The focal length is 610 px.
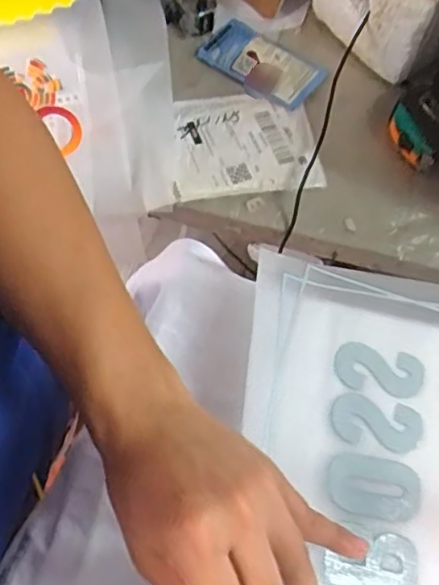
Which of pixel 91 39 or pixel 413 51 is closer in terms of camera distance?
pixel 91 39

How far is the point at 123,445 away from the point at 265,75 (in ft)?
1.625

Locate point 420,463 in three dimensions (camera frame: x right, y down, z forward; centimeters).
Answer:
(12.5, 10.6, 39.7)

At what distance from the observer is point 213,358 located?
16.56 inches

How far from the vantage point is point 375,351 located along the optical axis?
423 mm

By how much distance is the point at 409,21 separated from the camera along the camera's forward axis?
0.597m

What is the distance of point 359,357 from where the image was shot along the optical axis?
41.9cm

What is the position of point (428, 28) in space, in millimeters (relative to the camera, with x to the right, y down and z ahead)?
(206, -261, 594)

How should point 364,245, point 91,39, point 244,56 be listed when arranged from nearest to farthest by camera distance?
point 91,39
point 364,245
point 244,56

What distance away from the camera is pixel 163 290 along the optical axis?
0.460 m

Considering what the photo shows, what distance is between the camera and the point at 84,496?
405 mm

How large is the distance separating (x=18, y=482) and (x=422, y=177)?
1.555ft

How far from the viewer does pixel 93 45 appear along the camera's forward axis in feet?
1.706

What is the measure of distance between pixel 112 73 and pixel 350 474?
38.5 cm

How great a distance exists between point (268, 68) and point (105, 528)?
508 mm

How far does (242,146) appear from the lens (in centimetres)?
62.6

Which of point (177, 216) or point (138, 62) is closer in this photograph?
point (138, 62)

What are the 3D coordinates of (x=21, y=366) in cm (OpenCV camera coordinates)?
(-13.1, 4.8, 40.4)

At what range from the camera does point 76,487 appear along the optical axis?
0.412 m

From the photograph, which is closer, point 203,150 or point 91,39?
point 91,39

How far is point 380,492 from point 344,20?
20.14 inches

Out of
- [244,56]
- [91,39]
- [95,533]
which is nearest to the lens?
[95,533]

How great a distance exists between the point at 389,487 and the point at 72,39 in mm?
432
